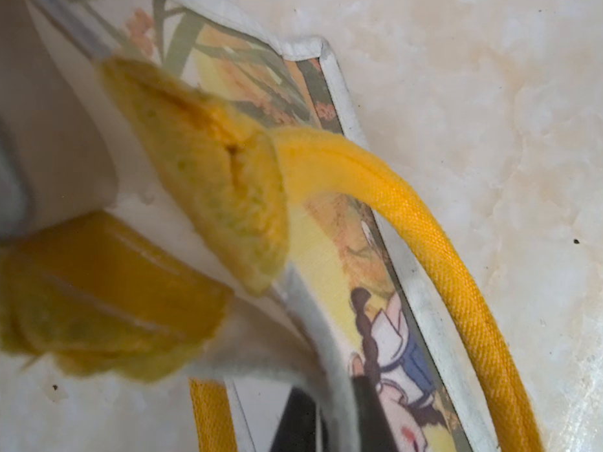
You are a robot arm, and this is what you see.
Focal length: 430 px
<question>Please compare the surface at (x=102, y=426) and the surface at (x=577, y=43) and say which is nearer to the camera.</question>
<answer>the surface at (x=577, y=43)</answer>
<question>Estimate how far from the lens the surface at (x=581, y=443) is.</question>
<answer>approx. 259 mm</answer>
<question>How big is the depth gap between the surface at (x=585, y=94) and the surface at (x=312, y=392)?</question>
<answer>approx. 156 mm</answer>
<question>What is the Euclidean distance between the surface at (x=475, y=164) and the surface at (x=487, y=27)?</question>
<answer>approx. 83 mm</answer>
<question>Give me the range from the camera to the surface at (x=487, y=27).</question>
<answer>approx. 255 mm</answer>
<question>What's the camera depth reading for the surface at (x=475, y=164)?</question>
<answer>approx. 262 mm</answer>
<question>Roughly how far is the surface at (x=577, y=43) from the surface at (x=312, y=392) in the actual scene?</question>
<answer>approx. 265 mm</answer>
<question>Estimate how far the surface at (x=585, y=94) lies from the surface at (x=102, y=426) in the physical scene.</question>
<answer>approx. 375 mm</answer>
